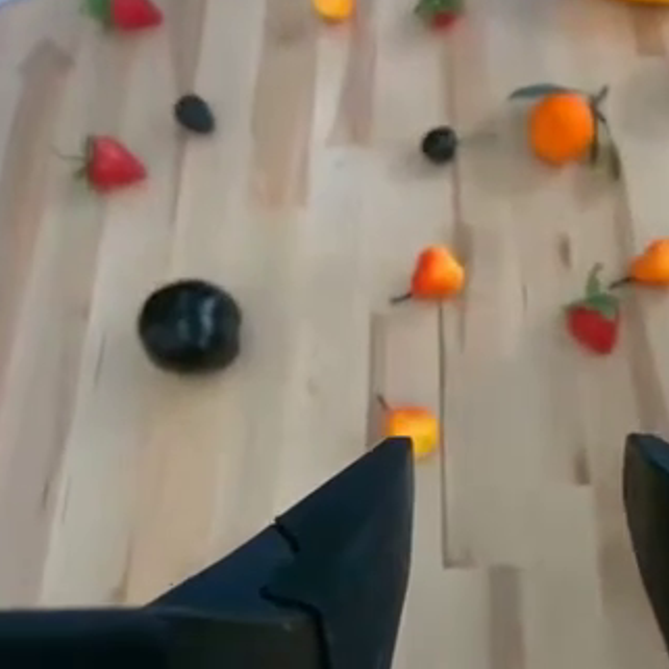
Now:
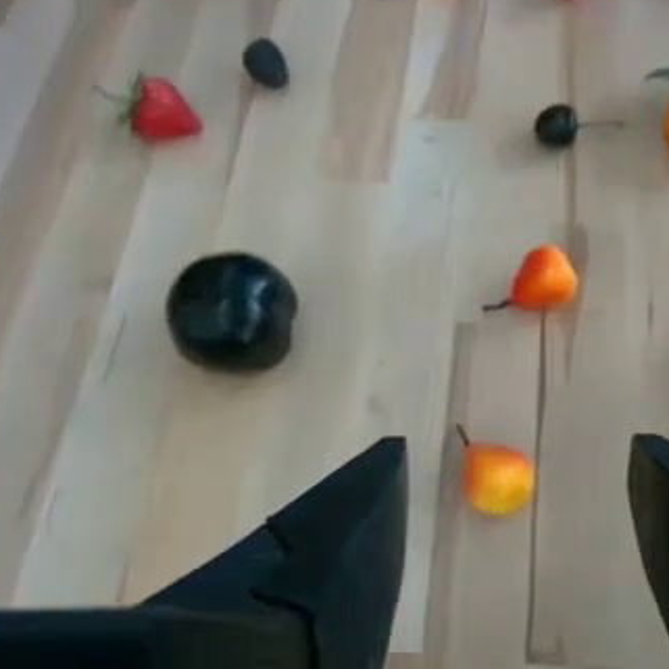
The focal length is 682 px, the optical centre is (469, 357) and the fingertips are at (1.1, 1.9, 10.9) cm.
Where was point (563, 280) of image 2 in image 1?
[450, 273]
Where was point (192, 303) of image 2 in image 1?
[158, 324]
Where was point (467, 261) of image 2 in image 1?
[376, 264]
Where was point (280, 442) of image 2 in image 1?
[242, 428]
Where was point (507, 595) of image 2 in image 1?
[426, 520]
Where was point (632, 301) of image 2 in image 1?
[509, 283]
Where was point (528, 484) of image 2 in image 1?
[435, 434]
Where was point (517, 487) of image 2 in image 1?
[426, 437]
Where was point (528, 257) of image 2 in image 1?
[420, 257]
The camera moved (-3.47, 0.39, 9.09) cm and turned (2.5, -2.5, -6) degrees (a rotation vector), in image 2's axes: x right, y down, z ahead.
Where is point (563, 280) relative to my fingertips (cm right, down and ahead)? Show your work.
Match in image 1: (450, 273)
Lens distortion: small
Corrected for the turn = (450, 273) rotated by (-2.5, 2.5, 6) degrees = (487, 303)
Disparity in x = 487 − 563 = -76 px
Pixels from centre = 487 − 469 = 18 px
Depth = (focal length × move right − pixels from centre × move ahead) / disparity = (682 × (-3.47) − 18 × 9.09) / (-76) = (-2366.54 − 163.62) / (-76) = -2530.16 / (-76) = 33.3 cm
Right of the camera = (x − centre x) × depth / focal length = (563 − 469) × 33.3 / 682 = 4.6 cm
Down from the camera = (y − centre y) × depth / focal length = (280 − 357) × 33.3 / 682 = -3.8 cm
Offset = (right, down, depth) − fingertips = (4.6, -3.8, 33.3) − (1.1, 1.9, 10.9) = (3.5, -5.7, 22.4) cm
Between the fingers? no
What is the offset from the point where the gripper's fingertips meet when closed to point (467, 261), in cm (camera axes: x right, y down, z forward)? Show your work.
Match in image 1: (376, 264)
Lens distortion: small
Corrected for the turn = (376, 264) rotated by (-2.5, 2.5, 6) degrees = (415, 287)
Disparity in x = 415 − 467 = -52 px
Pixels from centre = 415 − 469 = -54 px
Depth = (focal length × move right − pixels from centre × move ahead) / disparity = (682 × (-3.47) − (-54) × 9.09) / (-52) = (-2366.54 − (-490.86)) / (-52) = -1875.68 / (-52) = 36.1 cm
Right of the camera = (x − centre x) × depth / focal length = (467 − 469) × 36.1 / 682 = -0.1 cm
Down from the camera = (y − centre y) × depth / focal length = (261 − 357) × 36.1 / 682 = -5.1 cm
Offset = (right, down, depth) − fingertips = (-0.1, -5.1, 36.1) − (1.1, 1.9, 10.9) = (-1.2, -7.0, 25.2) cm
Between the fingers? no
